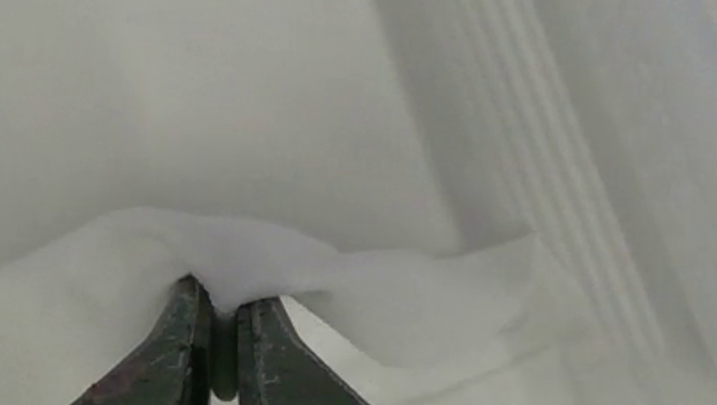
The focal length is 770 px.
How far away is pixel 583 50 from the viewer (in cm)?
26.0

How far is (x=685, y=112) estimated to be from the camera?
0.258 m

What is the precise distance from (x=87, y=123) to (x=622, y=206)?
0.561ft

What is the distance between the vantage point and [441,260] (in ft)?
0.782

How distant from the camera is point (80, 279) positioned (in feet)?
0.738

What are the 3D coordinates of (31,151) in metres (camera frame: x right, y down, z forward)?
(-0.105, -0.016, 0.235)

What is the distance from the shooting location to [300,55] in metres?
0.251

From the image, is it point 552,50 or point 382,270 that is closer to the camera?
point 382,270

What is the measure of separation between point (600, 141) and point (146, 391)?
201 mm

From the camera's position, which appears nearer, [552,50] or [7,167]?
[7,167]

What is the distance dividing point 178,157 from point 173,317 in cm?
13.0

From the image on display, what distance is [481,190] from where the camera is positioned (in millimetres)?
248

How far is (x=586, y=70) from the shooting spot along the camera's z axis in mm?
260

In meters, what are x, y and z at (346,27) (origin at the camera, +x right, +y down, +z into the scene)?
(-0.004, -0.058, 0.255)

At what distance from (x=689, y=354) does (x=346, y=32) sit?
14.5 cm

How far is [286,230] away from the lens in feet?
0.783

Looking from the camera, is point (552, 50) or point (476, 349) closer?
point (476, 349)

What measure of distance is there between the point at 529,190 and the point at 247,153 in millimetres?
89

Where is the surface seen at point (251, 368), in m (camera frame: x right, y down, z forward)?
(-0.014, 0.021, 0.098)

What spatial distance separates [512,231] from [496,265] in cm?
1.3

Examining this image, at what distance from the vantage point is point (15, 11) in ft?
0.797
